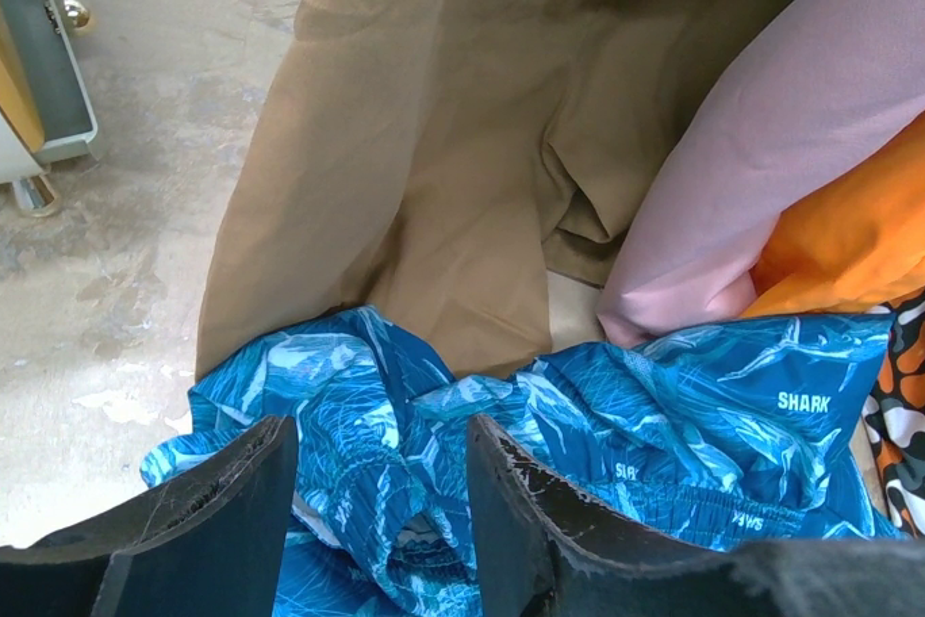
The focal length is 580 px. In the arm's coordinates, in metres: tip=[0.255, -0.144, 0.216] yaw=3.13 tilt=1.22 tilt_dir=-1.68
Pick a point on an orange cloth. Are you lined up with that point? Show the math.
Orange cloth: at (876, 236)
Where the gripper would land if lowered straight down: (326, 479)
Error right in the image ≈ 0.230 m
Error up in the image ≈ 0.105 m
Image right, in the arm's axes = (cos(yaw), sin(yaw)) = (cos(3.13), sin(3.13)) = (-1.000, 0.012)
Image up, in the arm's axes = (-sin(yaw), cos(yaw)) = (-0.012, -1.000)
Move = error right × image right + error up × image up = 0.230 × (-1.000, 0.012) + 0.105 × (-0.012, -1.000) = (-0.231, -0.102) m
Target = tip + move = (0.255, -0.144) + (-0.231, -0.102) = (0.024, -0.246) m
Distance to move = √((-0.231)² + (-0.102)²) = 0.253 m
Lined up (within 0.02 m)? 0.253 ≥ 0.02, so no
